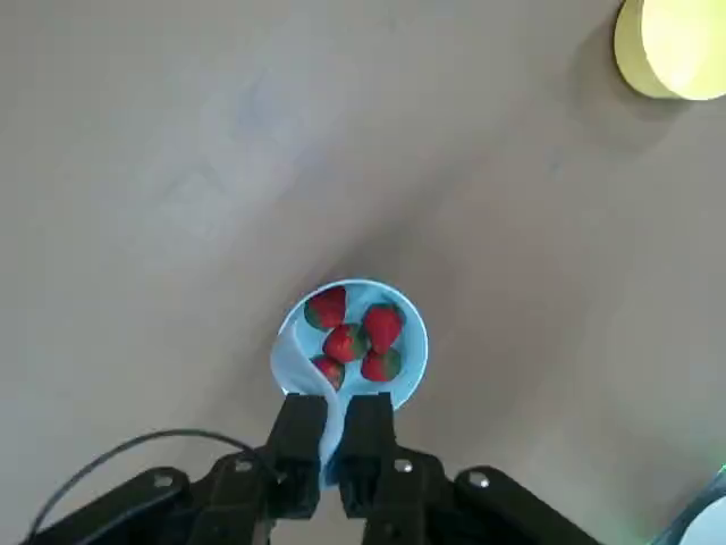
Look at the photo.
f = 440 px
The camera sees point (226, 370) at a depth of 36.9 centimeters.
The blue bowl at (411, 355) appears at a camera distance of 36.2 centimeters.
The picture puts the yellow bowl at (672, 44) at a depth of 38.2 centimeters.
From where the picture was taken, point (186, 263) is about 34.7 centimeters away.
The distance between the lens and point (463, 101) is 36.3 centimeters.
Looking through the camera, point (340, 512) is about 41.8 centimeters away.
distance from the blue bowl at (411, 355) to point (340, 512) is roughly 18.1 centimeters
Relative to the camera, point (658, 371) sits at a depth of 45.5 centimeters.
